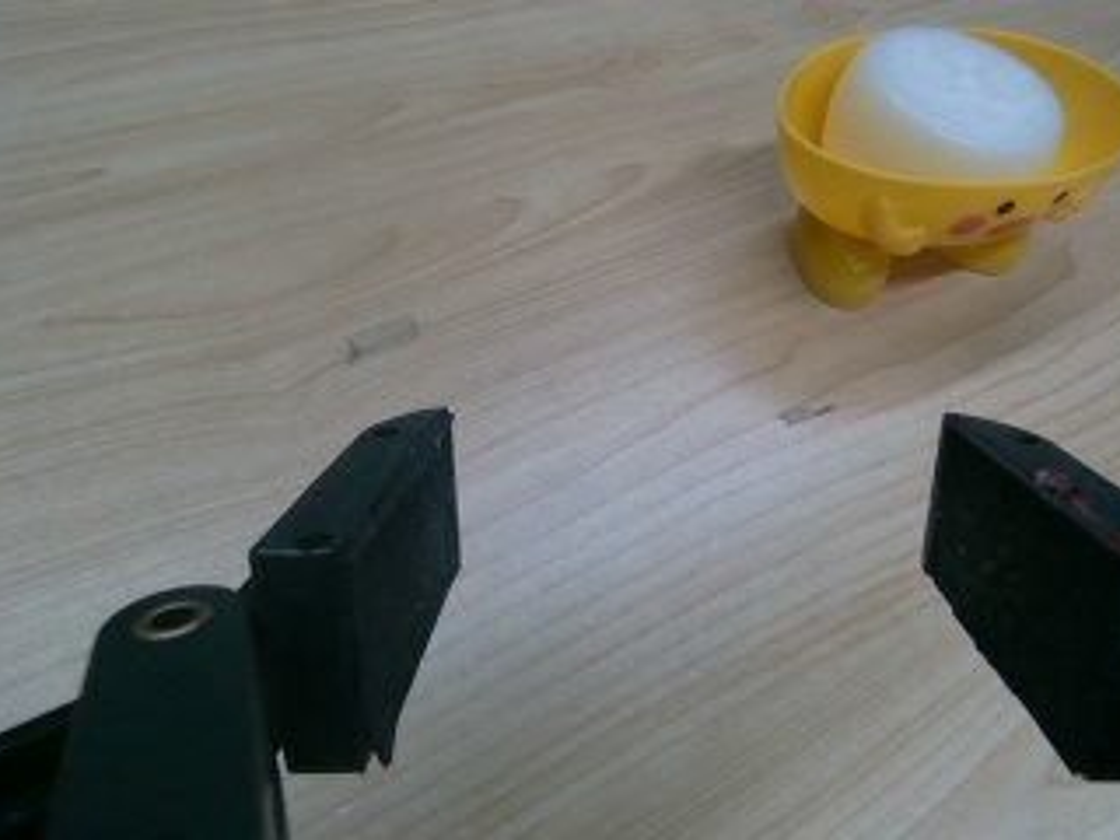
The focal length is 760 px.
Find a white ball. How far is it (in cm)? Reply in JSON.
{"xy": [946, 113], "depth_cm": 20.8}
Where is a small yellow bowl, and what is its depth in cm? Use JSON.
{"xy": [880, 215], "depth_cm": 21.2}
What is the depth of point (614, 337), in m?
0.231
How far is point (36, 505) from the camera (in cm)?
17.8
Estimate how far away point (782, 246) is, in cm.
26.3
